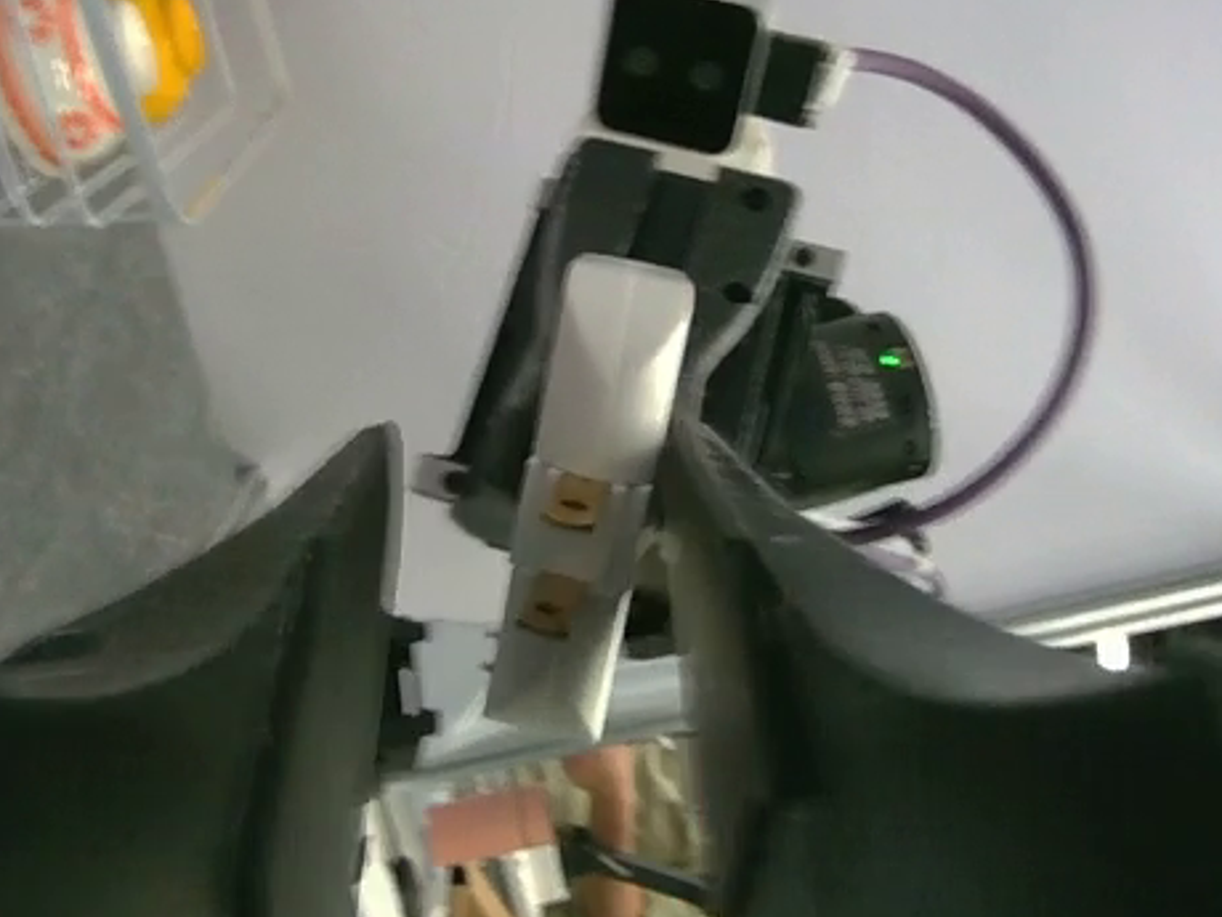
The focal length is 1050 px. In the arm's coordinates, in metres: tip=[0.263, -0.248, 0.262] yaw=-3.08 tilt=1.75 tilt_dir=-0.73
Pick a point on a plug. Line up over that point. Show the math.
Plug: at (591, 474)
Spot straight below the gripper: left of the image
Gap right in the image ≈ 0.003 m
Gap up in the image ≈ -0.014 m
Image right, in the arm's axes = (cos(yaw), sin(yaw)) = (cos(-3.08), sin(-3.08)) = (-0.998, -0.062)
Image up, in the arm's axes = (-sin(yaw), cos(yaw)) = (0.062, -0.998)
Move = gap right × image right + gap up × image up = 0.003 × (-0.998, -0.062) + (-0.014) × (0.062, -0.998) = (-0.004, 0.014) m
New position = tip + move = (0.263, -0.248) + (-0.004, 0.014) = (0.259, -0.234) m
Length of the move = √((-0.004)² + 0.014²) = 0.015 m
Lined up before moving (within 0.02 m)? 0.015 < 0.02, so yes
